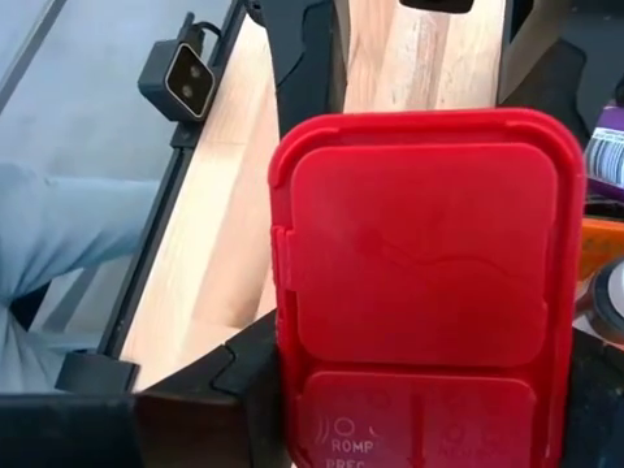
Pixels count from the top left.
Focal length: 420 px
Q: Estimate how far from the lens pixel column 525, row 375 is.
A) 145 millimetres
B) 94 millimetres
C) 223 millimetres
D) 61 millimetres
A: D) 61 millimetres
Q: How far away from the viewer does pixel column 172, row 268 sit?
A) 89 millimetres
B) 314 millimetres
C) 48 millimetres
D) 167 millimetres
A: B) 314 millimetres
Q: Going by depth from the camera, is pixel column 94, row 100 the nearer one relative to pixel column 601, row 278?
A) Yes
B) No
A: B) No
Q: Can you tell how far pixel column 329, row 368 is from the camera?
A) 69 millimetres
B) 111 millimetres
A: A) 69 millimetres
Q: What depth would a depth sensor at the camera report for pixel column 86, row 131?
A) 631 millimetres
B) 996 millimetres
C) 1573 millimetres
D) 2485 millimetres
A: C) 1573 millimetres
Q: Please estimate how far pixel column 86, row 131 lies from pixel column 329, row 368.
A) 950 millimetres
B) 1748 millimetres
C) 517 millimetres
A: B) 1748 millimetres
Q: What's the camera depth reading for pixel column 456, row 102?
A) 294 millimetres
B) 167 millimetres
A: A) 294 millimetres
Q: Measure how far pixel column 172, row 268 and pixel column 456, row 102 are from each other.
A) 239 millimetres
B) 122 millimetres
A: A) 239 millimetres
